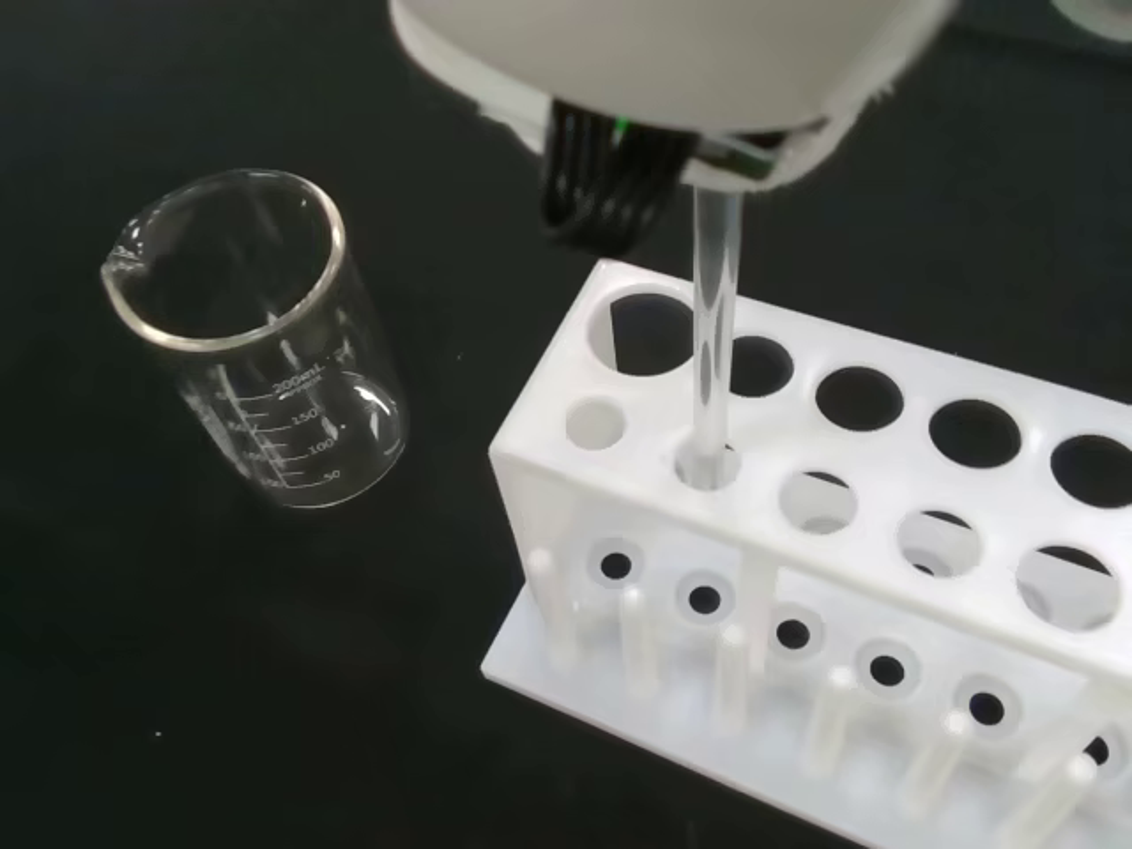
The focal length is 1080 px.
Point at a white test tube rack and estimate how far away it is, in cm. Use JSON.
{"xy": [849, 586], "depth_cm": 25.5}
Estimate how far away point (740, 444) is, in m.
0.274
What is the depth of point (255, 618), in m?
0.359
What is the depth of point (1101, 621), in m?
0.253
